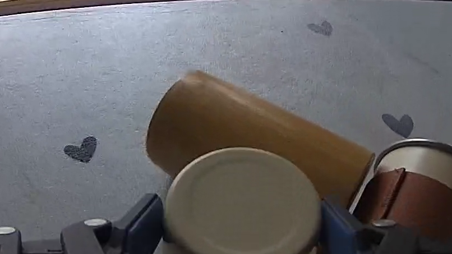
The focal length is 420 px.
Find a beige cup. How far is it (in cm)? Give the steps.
Position in the image: (242, 210)
Endpoints: (165, 229), (314, 243)
Apparent size = √((314 − 165)² + (243 − 229)²) = 150 px
Actual size ≈ 4.7 cm
Distance = focal length × actual size ÷ apparent size = 420 × 4.7 ÷ 150 = 13.2 cm
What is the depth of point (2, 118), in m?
0.30
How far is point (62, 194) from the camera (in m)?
0.26
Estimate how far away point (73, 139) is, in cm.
29.7
